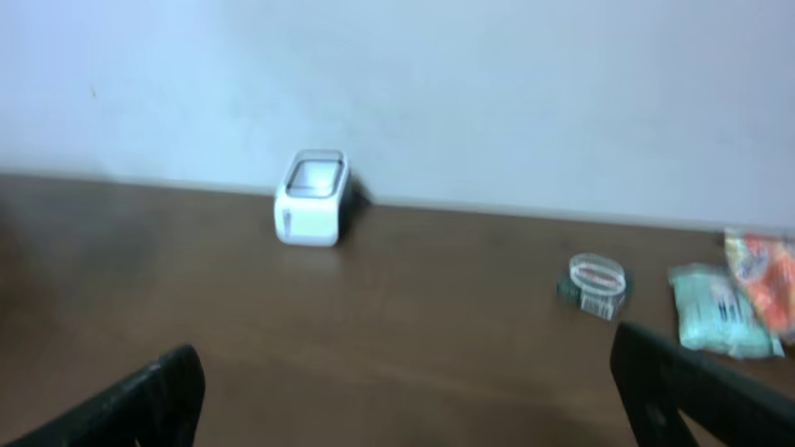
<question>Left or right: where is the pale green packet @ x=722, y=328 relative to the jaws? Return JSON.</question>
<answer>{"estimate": "right"}</answer>
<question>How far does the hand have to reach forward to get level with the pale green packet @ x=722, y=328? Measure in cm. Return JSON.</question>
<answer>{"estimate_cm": 21.9}</answer>
